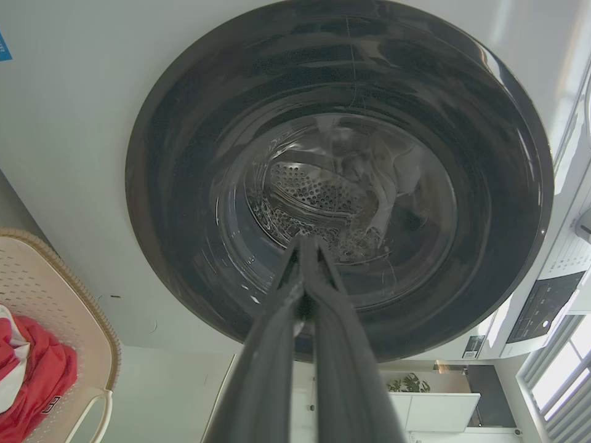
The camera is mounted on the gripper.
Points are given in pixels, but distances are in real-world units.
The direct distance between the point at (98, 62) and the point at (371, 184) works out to 31.3 cm.
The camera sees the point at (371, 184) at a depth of 37.2 cm.
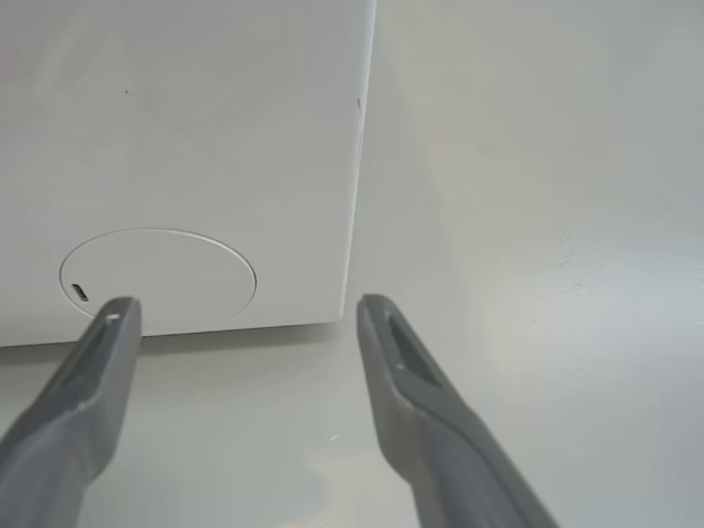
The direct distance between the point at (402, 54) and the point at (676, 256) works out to 29.8 cm.
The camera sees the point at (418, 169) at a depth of 46.6 cm.
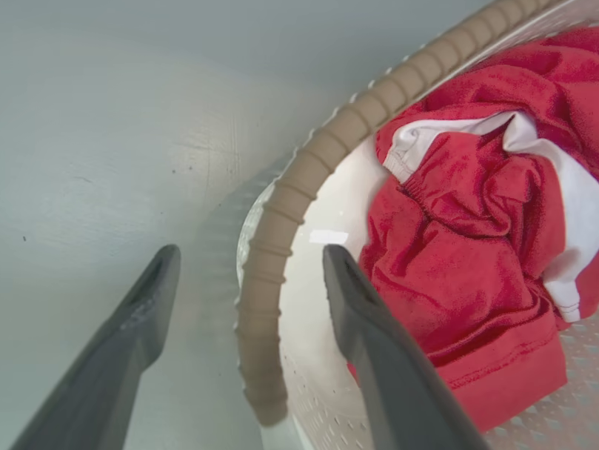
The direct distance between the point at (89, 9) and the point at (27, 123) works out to 7.1 cm.
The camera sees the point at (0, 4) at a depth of 16.5 cm.
